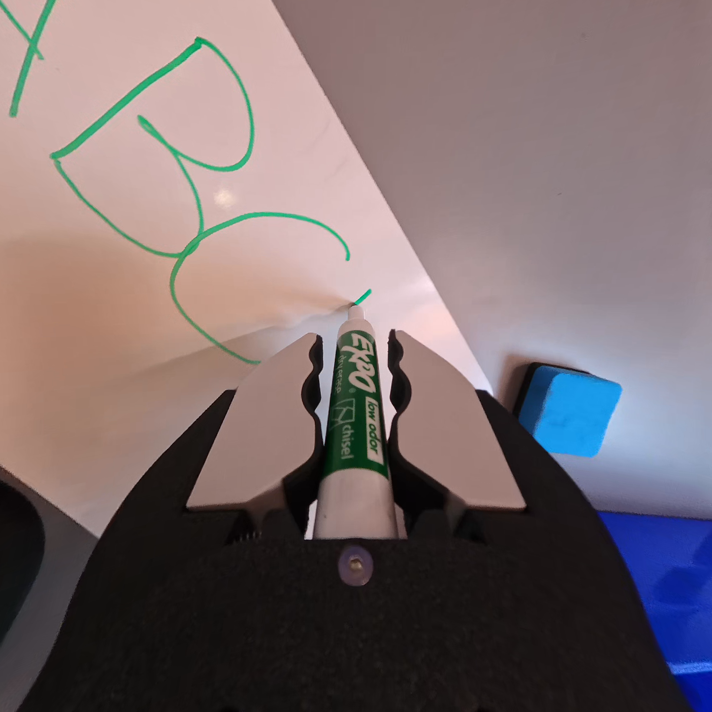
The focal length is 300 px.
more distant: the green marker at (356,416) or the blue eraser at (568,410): The blue eraser
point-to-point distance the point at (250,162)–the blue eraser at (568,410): 21 cm
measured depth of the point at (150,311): 14 cm
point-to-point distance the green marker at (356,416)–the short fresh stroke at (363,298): 9 cm
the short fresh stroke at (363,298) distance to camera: 16 cm
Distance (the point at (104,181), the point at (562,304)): 24 cm
